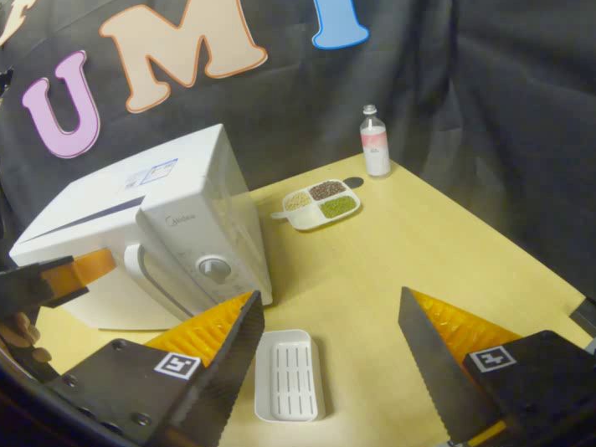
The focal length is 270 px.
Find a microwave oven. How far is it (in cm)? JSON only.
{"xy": [160, 208], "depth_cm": 24.3}
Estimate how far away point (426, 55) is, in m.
0.675
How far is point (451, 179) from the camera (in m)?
0.889
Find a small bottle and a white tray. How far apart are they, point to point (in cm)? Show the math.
Small bottle: at (372, 129), depth ≈ 57.3 cm
White tray: at (305, 217), depth ≈ 54.9 cm
Offset across the image ≈ 25.9 cm
Depth offset = 57.3 - 54.9 = 2.4 cm
Straight-line distance = √(offset across the image² + depth offset²) = √(25.9² + 2.4²) = 26.0 cm
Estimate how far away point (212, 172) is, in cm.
29.6
